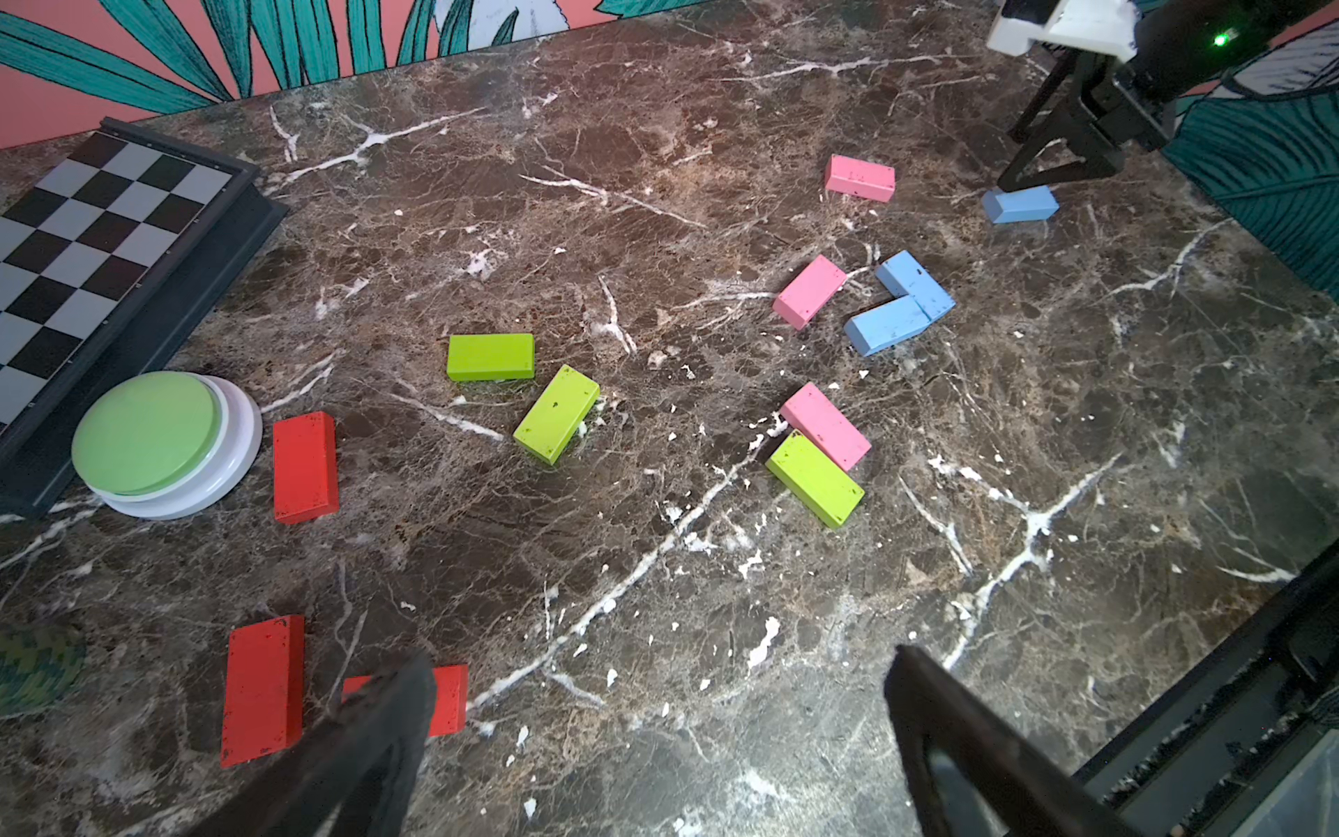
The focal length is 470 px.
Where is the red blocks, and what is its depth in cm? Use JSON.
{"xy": [304, 468], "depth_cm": 28.9}
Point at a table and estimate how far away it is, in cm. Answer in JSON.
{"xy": [653, 218], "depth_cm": 41.0}
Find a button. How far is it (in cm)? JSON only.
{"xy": [146, 435], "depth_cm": 26.9}
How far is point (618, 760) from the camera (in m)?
0.259
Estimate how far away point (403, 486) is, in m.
0.305
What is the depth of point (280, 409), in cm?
31.7
